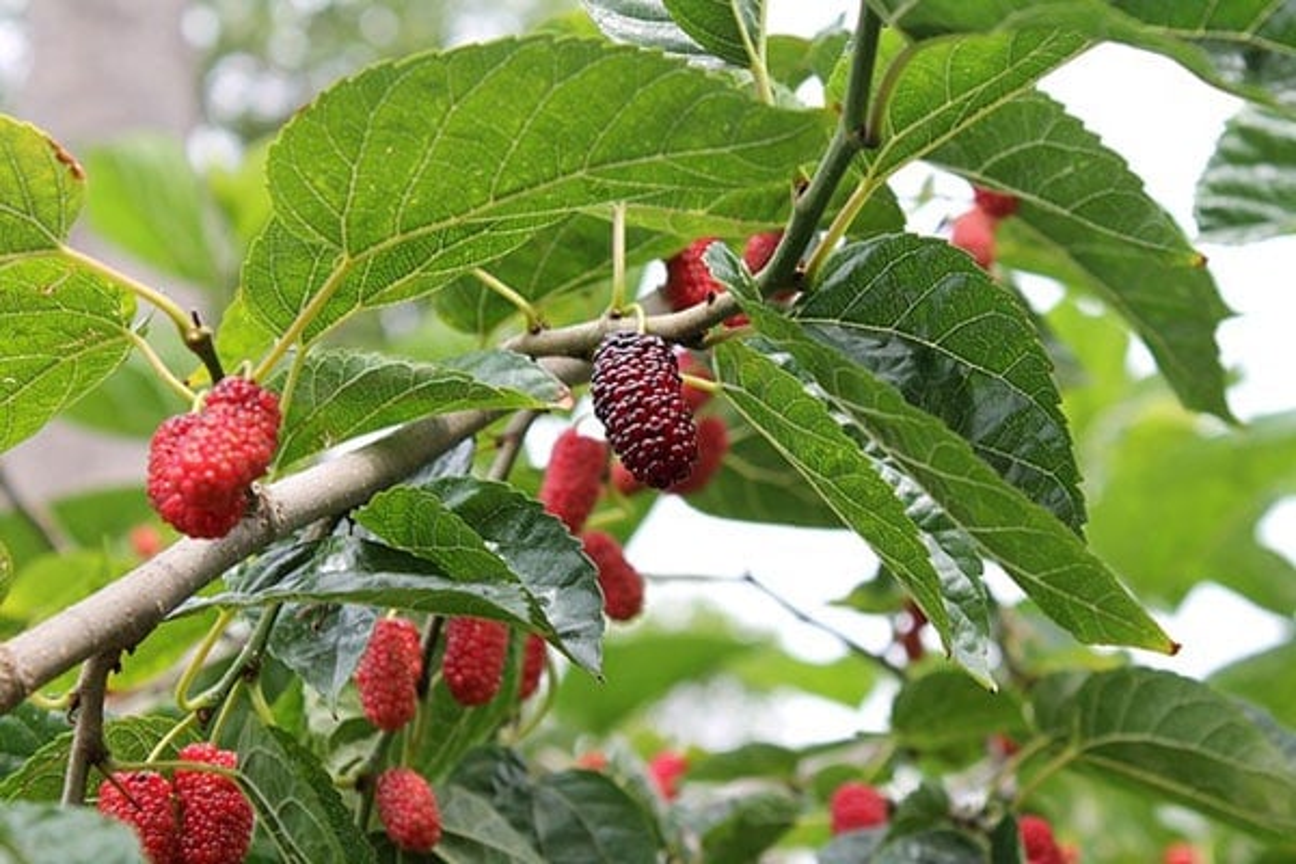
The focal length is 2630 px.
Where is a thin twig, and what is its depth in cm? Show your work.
Location: (791, 612)
Opposite edges: (646, 575), (906, 675)
Size in pixels = √((906 − 646)² + (675 − 575)²) = 279 px
True size ≈ 6.8 cm
Depth = focal length × true size ÷ size in pixels = 2630 × 6.8 ÷ 279 = 64.1 cm
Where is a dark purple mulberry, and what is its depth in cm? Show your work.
Location: (644, 407)
Opposite edges: (618, 331), (670, 482)
Size in pixels = √((670 − 618)² + (482 − 331)²) = 160 px
True size ≈ 2.5 cm
Depth = focal length × true size ÷ size in pixels = 2630 × 2.5 ÷ 160 = 41.1 cm
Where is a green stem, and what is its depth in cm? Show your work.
Location: (135, 288)
Opposite edges: (63, 247), (189, 322)
Size in pixels = √((189 − 63)² + (322 − 247)²) = 147 px
True size ≈ 2.2 cm
Depth = focal length × true size ÷ size in pixels = 2630 × 2.2 ÷ 147 = 39.4 cm
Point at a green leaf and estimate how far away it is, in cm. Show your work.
Location: (504, 167)
Opposite edges: (258, 240), (824, 115)
Size in pixels = √((824 − 258)² + (240 − 115)²) = 580 px
True size ≈ 8.6 cm
Depth = focal length × true size ÷ size in pixels = 2630 × 8.6 ÷ 580 = 39.0 cm
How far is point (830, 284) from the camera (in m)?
0.43
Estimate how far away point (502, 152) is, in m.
0.39
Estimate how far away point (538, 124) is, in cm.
38.2
